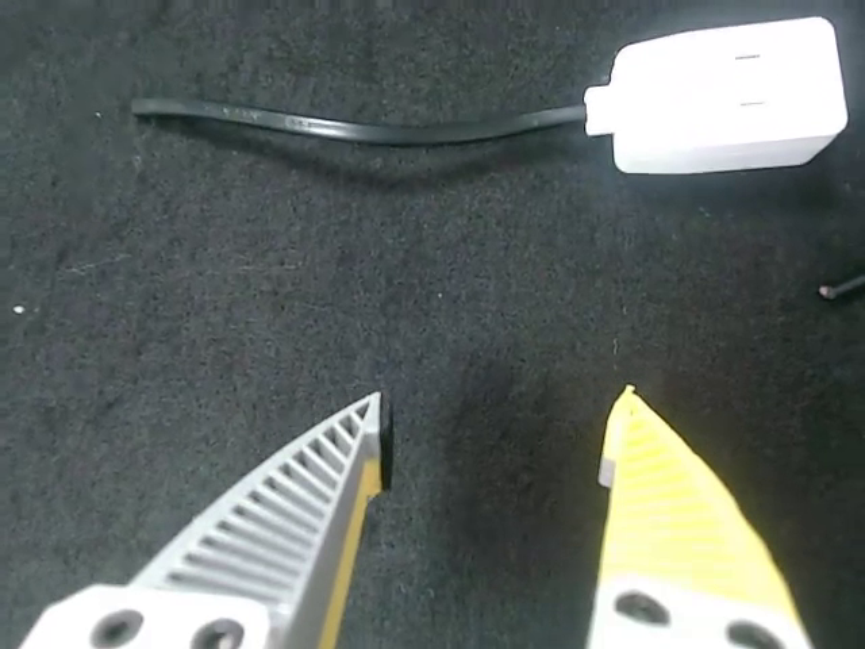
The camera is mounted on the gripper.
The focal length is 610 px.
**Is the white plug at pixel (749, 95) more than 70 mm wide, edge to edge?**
no

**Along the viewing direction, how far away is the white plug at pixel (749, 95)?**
14.4 cm

